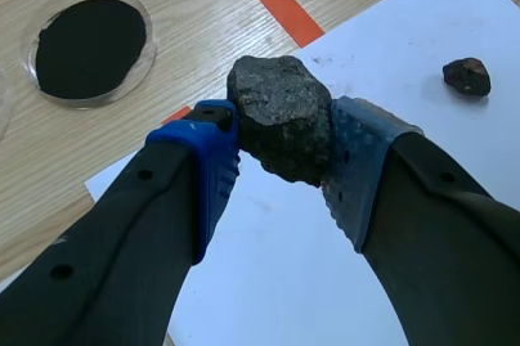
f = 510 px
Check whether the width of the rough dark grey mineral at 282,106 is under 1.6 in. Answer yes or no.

yes

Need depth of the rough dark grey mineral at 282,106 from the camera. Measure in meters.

Maybe 0.142 m.

